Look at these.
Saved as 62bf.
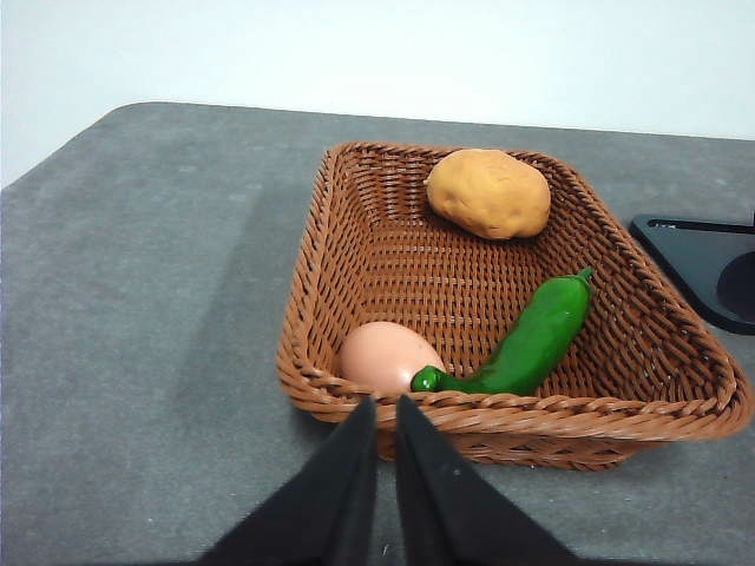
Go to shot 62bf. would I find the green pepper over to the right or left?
right
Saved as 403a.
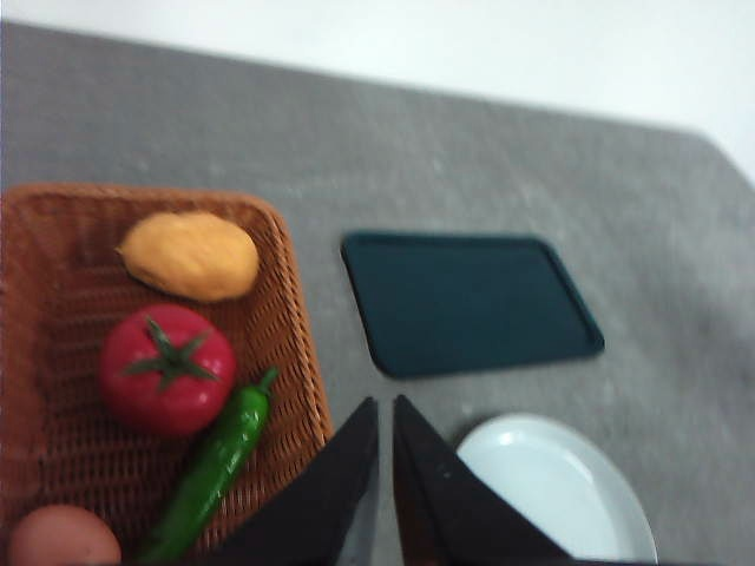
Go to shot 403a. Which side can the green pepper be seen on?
left
